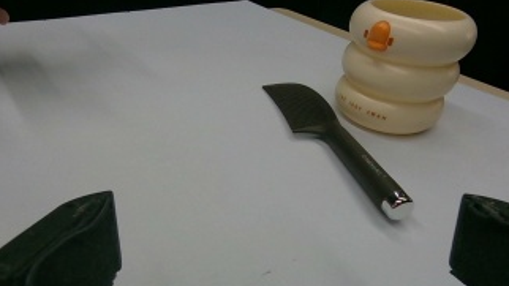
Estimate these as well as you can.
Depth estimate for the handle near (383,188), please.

It's about 22.7cm away.

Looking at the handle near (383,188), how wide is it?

Somewhere near 1.9cm.

